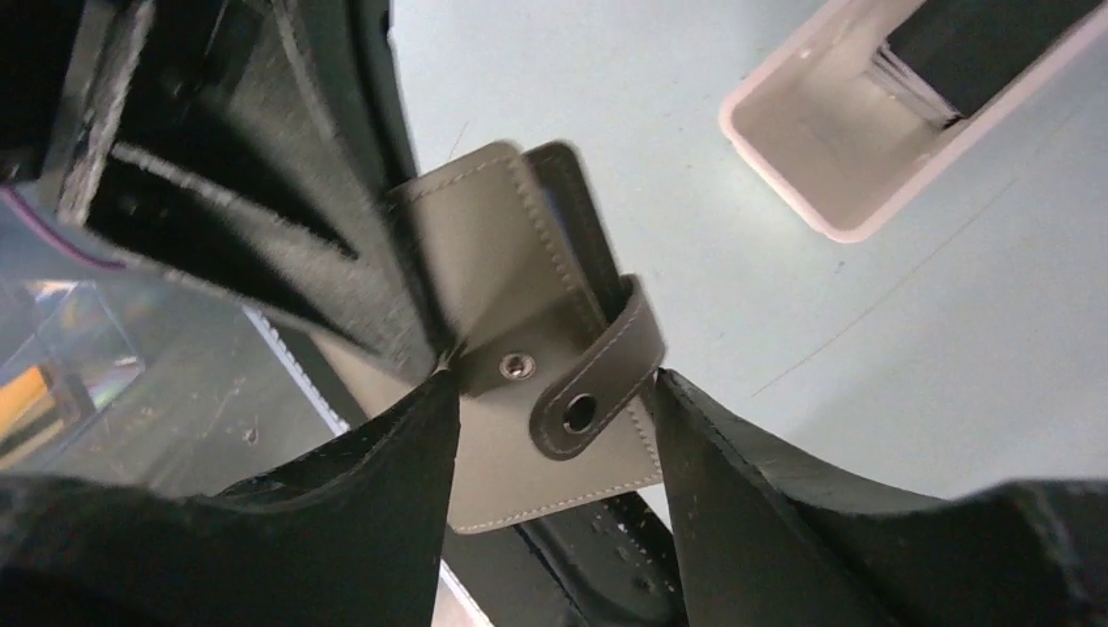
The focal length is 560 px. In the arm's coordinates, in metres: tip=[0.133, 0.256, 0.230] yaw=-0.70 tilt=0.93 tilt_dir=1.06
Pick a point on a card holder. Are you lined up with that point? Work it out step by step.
Card holder: at (555, 444)
Where the gripper would land if lowered vertically: (556, 380)
Error right in the image ≈ 0.007 m
Error up in the image ≈ -0.011 m
Image right, in the arm's axes = (cos(yaw), sin(yaw)) = (cos(-0.70), sin(-0.70)) = (0.765, -0.644)
Image up, in the arm's axes = (-sin(yaw), cos(yaw)) = (0.644, 0.765)
Move = error right · image right + error up · image up = 0.007 · (0.765, -0.644) + (-0.011) · (0.644, 0.765) = (-0.002, -0.013) m
Target = tip + move = (0.133, 0.256) + (-0.002, -0.013) = (0.131, 0.243) m
Length of the move = √((-0.002)² + (-0.013)²) = 0.013 m
Lined up (within 0.02 m)? 0.013 < 0.02, so yes
